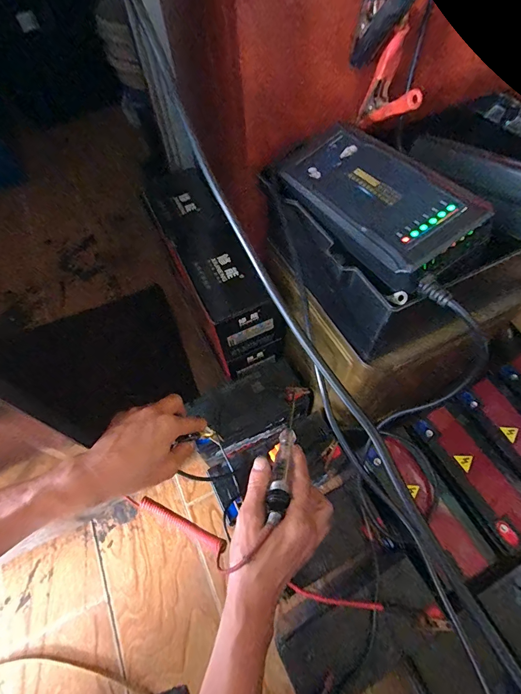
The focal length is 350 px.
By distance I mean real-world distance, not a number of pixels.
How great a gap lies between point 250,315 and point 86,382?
1.803 feet

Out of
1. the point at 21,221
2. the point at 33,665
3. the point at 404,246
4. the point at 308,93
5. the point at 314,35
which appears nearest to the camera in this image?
the point at 404,246

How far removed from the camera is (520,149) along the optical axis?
1.348ft

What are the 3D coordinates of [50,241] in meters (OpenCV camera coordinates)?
(-0.544, -0.274, 0.899)

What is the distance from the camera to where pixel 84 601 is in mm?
529

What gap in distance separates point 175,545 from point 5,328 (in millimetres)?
606

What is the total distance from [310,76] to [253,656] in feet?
1.711

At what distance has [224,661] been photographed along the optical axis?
0.289 m

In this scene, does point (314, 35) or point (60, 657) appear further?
point (60, 657)

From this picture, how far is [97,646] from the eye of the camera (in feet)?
1.653

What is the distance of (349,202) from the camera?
0.292m

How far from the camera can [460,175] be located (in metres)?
0.335

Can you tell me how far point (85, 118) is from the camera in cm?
101.6

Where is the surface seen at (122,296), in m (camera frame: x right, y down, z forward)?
(-0.331, -0.120, 0.836)

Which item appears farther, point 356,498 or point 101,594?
point 101,594

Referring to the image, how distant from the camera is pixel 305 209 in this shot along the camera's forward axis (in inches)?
12.52

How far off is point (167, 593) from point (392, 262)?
0.573 m

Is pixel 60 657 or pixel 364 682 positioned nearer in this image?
pixel 364 682

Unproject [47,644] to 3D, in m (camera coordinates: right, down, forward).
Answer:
(-0.308, 0.431, 0.504)

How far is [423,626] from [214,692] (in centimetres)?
22.7

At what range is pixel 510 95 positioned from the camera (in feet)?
1.341

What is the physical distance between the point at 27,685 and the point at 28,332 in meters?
0.619

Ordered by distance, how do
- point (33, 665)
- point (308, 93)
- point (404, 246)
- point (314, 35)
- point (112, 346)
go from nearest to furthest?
point (404, 246) < point (314, 35) < point (308, 93) < point (33, 665) < point (112, 346)
